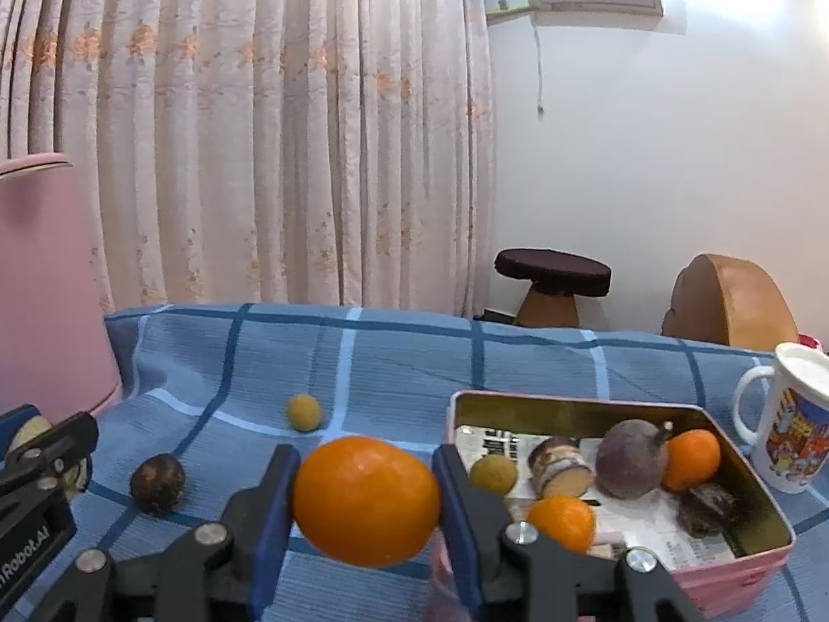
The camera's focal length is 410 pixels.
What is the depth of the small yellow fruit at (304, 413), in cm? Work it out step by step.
Real span ≈ 3.0 cm
Endpoints: (297, 394), (311, 432)
Span in the image = √((311 - 297)² + (432 - 394)²) = 40 px
Distance from the camera = focal length · real span / span in the image = 410 · 3.0 / 40 = 30.8 cm
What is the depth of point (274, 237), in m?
1.290
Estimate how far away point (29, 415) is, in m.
0.145
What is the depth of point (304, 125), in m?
1.208
